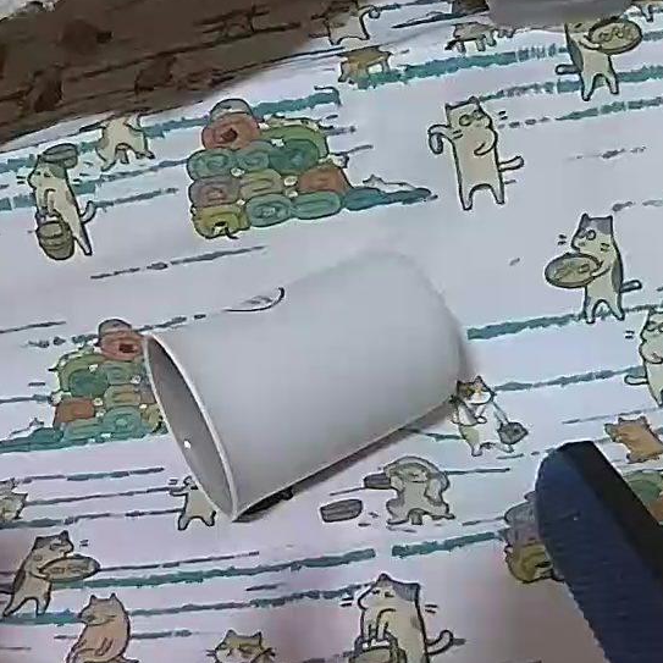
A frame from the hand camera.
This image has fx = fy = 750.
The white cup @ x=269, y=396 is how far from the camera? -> 26 cm.
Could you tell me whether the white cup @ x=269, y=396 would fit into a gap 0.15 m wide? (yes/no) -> Yes.
